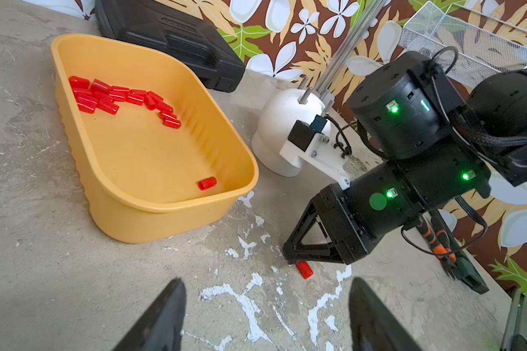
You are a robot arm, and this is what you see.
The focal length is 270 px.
Question: How far to the left or right of where the gripper is pointing is the black case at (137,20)? Tell me briefly.
Answer: 8.1 in left or so.

Question: Looking at the image, how far left or right of the fingertips is the yellow tub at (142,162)? Tell me briefly.
Answer: Something like 5.7 in left.

Question: Along the approach direction, how far is the black case past the fingertips? Tell me briefly.
Answer: 15.4 in along the approach axis.

